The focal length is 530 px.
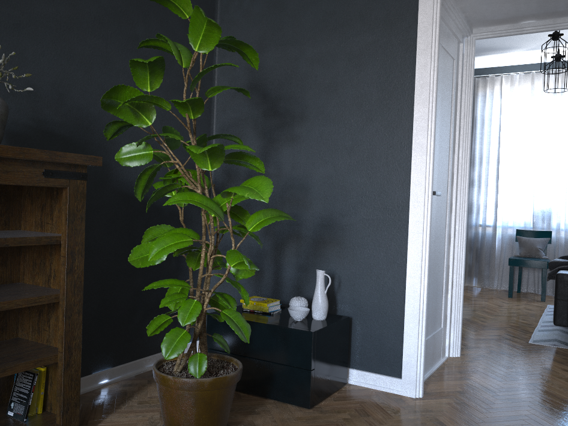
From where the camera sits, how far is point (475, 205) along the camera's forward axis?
7.12 m

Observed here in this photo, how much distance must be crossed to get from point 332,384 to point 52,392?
53.9 inches

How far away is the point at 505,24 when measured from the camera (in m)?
3.50

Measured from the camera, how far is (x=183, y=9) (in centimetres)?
230

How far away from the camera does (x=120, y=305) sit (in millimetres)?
2910

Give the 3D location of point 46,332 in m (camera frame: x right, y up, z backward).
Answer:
(-1.01, -0.51, -2.24)

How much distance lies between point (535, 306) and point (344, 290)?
3610 mm

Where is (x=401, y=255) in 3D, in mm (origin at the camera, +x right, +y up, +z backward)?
(643, -234, -2905)

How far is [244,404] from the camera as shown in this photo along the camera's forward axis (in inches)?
104

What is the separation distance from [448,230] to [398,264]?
80 centimetres

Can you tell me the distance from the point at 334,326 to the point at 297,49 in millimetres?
1659

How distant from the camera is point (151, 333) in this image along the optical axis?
89.3 inches

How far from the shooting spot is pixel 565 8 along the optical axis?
3175mm

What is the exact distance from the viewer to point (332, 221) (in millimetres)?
3114

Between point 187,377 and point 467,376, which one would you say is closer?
point 187,377

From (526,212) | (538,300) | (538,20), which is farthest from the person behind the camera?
(526,212)

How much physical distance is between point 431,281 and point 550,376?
0.96m

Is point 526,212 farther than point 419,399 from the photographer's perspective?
Yes

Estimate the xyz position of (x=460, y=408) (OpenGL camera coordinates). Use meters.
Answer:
(0.90, -1.00, -2.70)

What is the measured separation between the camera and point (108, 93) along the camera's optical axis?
2.07 m

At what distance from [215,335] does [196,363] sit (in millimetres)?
250

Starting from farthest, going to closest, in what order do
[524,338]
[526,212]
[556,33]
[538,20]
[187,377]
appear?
[526,212], [556,33], [524,338], [538,20], [187,377]

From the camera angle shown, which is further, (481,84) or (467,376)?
(481,84)
